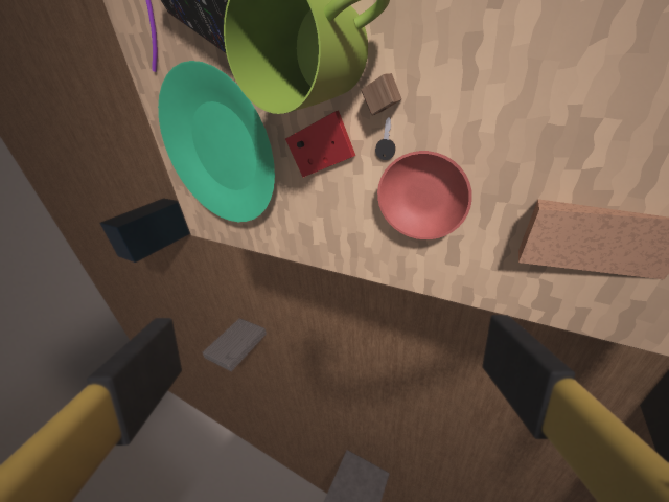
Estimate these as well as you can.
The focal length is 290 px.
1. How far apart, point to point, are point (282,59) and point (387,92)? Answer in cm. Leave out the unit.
13
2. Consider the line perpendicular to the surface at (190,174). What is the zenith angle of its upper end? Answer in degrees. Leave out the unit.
25
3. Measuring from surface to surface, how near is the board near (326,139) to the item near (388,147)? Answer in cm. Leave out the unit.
3
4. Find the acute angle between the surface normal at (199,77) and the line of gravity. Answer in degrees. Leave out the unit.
26
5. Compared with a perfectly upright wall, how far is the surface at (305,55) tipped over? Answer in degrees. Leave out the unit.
90
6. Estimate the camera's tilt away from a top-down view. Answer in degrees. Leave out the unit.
43
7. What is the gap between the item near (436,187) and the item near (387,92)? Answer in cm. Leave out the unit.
5
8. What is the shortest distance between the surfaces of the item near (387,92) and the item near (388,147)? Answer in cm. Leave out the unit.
1
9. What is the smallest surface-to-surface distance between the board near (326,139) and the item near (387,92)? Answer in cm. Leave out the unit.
5
